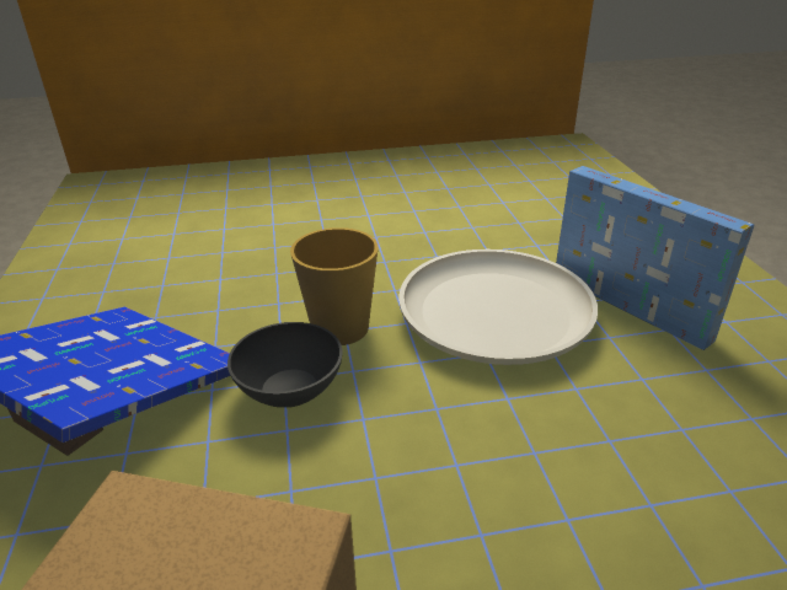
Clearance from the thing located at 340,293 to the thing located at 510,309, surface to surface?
about 2.7 cm
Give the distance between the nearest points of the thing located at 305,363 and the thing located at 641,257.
about 26.2 cm
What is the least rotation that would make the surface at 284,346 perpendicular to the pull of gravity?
about 56°
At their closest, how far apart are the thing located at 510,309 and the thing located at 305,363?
about 7.5 cm
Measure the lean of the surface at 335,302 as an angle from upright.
about 8°
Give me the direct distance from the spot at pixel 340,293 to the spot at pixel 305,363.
about 6.7 cm
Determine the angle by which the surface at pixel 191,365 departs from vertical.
about 71°
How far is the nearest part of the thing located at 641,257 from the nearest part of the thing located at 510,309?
about 0.7 cm
